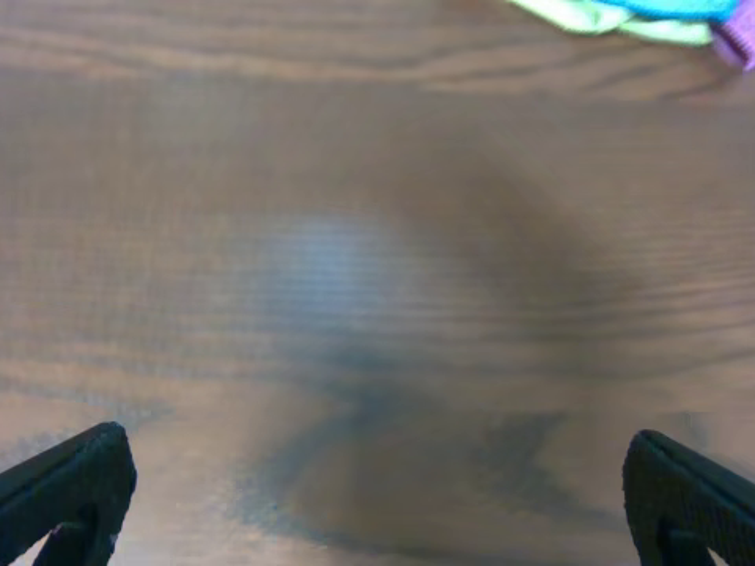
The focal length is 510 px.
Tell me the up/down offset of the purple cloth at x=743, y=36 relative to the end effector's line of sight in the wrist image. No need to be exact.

8 cm up

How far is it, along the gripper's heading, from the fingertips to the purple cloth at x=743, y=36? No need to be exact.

approx. 25 cm

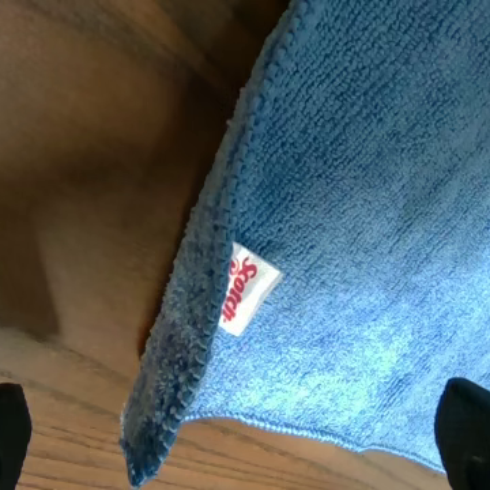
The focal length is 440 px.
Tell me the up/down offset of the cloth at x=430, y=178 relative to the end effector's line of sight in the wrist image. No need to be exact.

3 cm up

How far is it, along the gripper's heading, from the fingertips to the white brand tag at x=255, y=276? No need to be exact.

approx. 3 cm

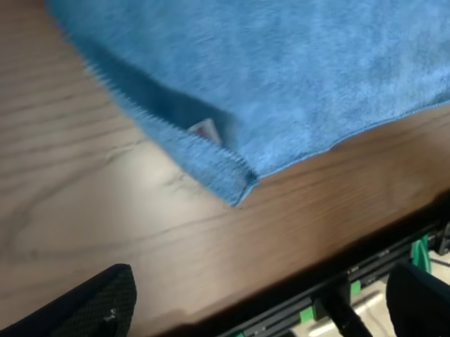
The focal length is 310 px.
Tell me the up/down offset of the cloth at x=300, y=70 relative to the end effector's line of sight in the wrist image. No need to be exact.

4 cm up

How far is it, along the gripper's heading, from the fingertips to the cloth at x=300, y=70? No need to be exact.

approx. 14 cm

